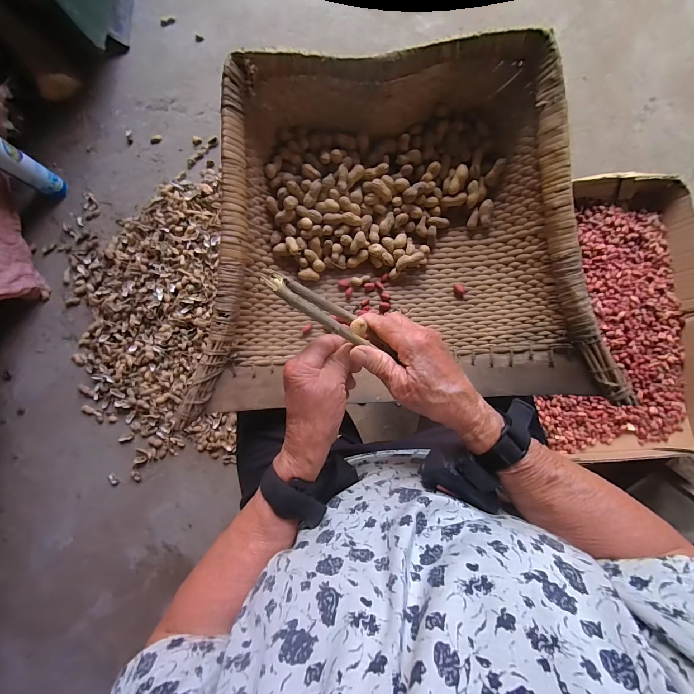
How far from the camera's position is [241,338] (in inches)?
16.62

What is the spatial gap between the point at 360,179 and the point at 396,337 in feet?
0.892

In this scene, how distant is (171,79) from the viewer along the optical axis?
85.6 cm

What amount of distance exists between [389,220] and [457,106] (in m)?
0.170

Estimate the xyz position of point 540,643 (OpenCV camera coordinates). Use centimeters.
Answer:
(10.2, 15.6, 17.2)

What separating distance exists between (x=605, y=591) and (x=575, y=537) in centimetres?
6.5

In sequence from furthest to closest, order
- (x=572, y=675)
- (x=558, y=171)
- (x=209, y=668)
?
(x=558, y=171) → (x=209, y=668) → (x=572, y=675)

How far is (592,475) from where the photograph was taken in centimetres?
26.9

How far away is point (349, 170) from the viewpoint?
0.443 meters

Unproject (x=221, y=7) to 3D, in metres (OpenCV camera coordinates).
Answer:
(-0.329, -0.891, 0.855)

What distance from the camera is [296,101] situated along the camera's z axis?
433 millimetres

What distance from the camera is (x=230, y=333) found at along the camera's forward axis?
399 millimetres

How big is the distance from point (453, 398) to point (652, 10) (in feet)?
3.720

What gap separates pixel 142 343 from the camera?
2.665 feet

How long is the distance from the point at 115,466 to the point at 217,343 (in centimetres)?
65.1

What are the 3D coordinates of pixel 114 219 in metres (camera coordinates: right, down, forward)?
(-0.617, -0.339, 0.863)

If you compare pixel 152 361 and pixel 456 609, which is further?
pixel 152 361

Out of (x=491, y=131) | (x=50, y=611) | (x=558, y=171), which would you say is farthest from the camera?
(x=50, y=611)

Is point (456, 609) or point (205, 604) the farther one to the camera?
point (205, 604)

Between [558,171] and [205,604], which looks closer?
[205,604]

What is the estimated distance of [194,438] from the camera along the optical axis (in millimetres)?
791

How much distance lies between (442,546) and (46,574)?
1.067 m

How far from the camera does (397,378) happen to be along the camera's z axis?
0.279 m
